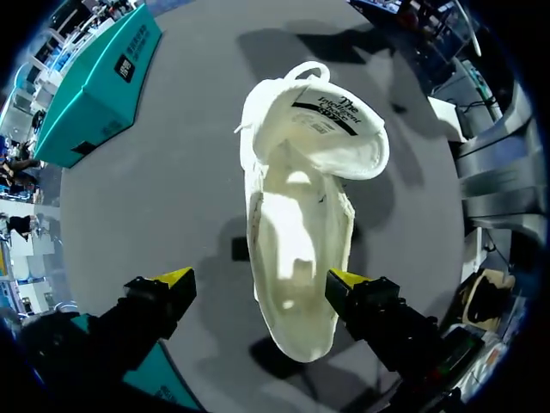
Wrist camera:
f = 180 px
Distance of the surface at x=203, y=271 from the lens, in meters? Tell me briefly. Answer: The distance between the lens and the surface at x=203, y=271 is 0.220 meters.
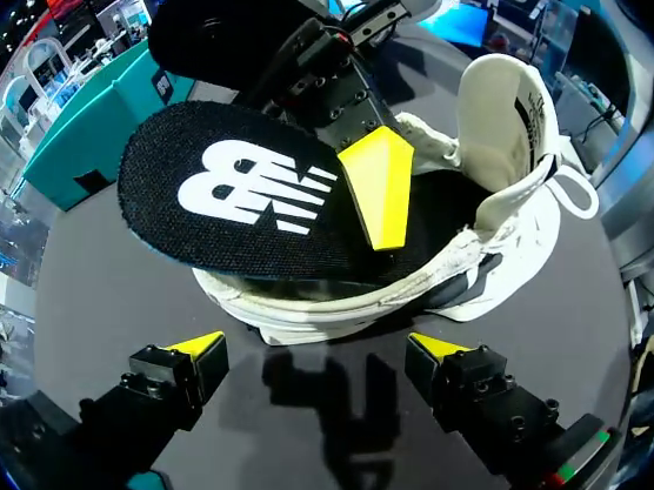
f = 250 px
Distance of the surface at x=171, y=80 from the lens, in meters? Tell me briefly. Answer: The distance between the lens and the surface at x=171, y=80 is 0.284 meters.
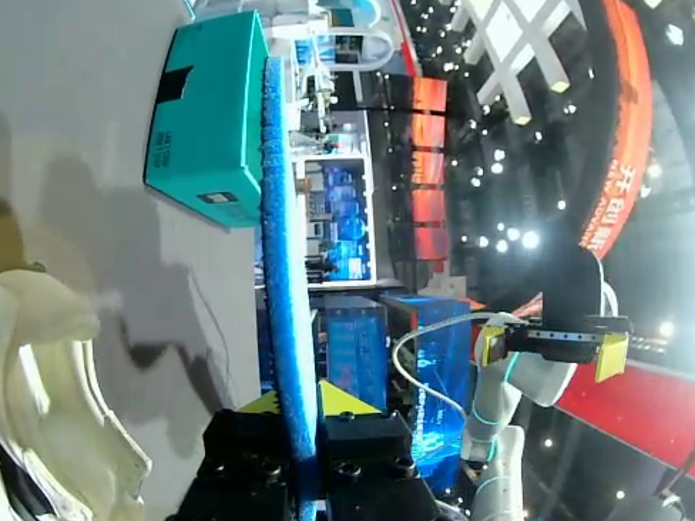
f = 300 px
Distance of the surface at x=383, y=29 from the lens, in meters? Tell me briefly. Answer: The distance between the lens and the surface at x=383, y=29 is 4.083 meters.
